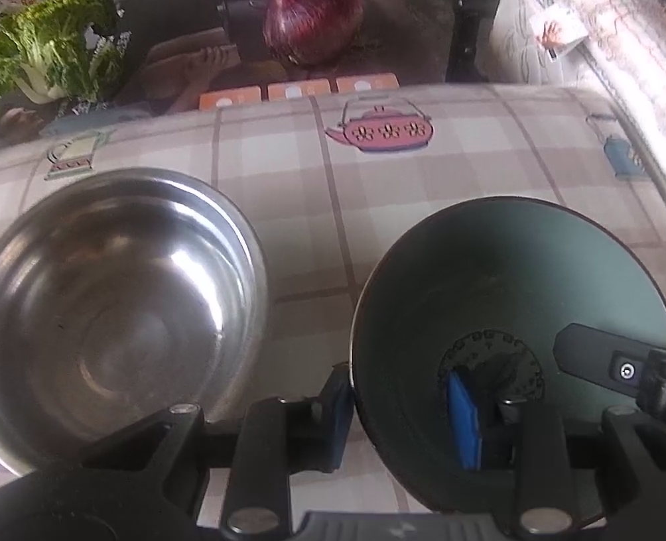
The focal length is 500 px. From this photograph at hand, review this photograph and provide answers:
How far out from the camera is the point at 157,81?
452 millimetres

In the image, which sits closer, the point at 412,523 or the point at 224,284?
the point at 412,523

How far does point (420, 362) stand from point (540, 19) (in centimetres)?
43.6

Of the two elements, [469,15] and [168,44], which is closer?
[168,44]

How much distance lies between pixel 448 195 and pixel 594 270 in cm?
15.6

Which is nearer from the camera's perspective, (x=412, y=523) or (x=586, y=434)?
(x=412, y=523)

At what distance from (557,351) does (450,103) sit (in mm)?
254

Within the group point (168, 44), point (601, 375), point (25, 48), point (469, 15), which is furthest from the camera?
point (469, 15)

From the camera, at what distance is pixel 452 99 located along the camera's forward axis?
1.198 ft

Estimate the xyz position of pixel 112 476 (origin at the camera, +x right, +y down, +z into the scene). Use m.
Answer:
(-0.037, 0.033, 0.070)

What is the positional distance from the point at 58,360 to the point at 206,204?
0.12 m

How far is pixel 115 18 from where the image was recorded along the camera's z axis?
440mm

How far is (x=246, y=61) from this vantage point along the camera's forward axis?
1.513 ft

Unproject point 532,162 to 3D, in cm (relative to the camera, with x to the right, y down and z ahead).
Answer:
(13.9, -7.6, 32.2)

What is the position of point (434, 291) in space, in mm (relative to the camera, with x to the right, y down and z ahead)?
(36, 7, 172)

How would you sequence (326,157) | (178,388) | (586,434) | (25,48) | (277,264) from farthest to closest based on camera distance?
1. (25,48)
2. (326,157)
3. (277,264)
4. (178,388)
5. (586,434)

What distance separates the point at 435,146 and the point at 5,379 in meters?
0.30

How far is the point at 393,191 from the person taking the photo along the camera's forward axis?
30.5 centimetres

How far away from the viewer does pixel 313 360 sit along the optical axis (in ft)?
0.81

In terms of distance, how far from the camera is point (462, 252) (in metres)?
0.17

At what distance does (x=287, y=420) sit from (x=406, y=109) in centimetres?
30.4

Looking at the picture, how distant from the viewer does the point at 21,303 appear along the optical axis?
233 millimetres

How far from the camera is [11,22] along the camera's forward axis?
376 millimetres
